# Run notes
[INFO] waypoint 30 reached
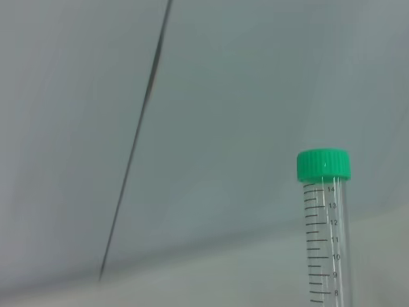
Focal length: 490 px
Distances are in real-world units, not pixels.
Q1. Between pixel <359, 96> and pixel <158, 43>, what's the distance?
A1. roughly 28.3 cm

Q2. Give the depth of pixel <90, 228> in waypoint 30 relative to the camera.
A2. roughly 44.0 cm

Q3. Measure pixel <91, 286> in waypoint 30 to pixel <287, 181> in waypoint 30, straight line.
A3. roughly 24.9 cm

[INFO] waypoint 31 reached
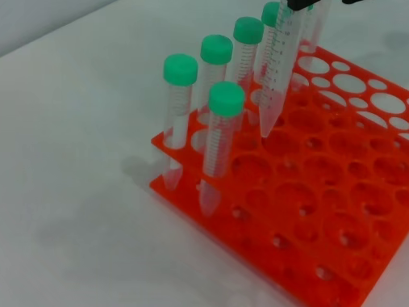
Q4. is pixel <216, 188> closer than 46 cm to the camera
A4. yes

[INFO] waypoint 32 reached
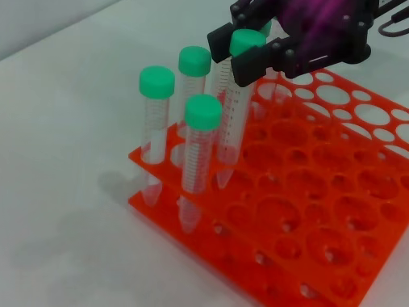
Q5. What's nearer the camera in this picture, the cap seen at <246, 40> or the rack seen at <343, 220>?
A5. the cap

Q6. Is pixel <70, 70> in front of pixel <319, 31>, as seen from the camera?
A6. no

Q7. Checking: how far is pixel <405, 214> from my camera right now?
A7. roughly 32.4 cm

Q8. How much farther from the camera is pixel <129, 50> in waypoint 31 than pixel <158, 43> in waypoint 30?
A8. 12.7 cm

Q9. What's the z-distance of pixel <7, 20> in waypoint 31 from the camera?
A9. roughly 45.8 cm

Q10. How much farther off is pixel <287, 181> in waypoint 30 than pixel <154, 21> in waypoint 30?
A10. roughly 21.2 cm

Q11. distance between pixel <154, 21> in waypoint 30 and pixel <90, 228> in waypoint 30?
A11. roughly 19.3 cm

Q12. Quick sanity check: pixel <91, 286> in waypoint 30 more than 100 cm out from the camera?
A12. no

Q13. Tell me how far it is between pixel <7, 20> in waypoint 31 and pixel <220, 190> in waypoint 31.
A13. roughly 28.3 cm

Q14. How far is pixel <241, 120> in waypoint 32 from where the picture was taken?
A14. roughly 30.8 cm

